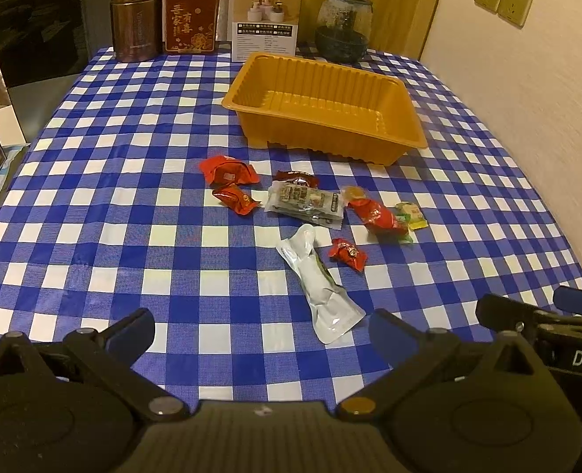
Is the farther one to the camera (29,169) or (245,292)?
(29,169)

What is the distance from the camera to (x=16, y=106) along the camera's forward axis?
70.4 cm

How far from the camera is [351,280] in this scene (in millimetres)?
330

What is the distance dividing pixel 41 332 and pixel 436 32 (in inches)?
40.81

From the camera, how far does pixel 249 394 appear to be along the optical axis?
24.5 cm

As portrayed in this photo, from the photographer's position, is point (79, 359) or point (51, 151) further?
point (51, 151)

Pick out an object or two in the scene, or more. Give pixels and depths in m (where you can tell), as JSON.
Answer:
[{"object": "glass jar", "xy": [344, 25]}, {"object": "brown canister", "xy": [136, 16], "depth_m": 0.500}, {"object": "red tin", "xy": [191, 17], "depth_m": 0.548}, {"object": "small red candy", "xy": [348, 253], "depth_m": 0.332}, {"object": "white box", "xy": [266, 17], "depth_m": 0.550}, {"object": "clear grey pack", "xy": [306, 205]}]

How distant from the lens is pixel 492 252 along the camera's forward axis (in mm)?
387

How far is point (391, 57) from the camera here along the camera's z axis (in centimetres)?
77.9

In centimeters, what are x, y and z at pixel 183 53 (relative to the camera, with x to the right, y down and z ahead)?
(-22.9, -40.4, 61.4)

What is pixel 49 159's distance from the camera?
1.198 feet

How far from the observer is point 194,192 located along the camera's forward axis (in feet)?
1.223

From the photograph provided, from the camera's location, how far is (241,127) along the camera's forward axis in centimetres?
47.1

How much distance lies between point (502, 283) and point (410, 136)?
23.9 centimetres

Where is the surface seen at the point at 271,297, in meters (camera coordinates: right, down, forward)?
(-0.018, 0.058, 0.306)

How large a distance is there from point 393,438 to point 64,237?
0.366 metres

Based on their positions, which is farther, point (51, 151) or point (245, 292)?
point (51, 151)

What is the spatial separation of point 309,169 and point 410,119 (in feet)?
0.581
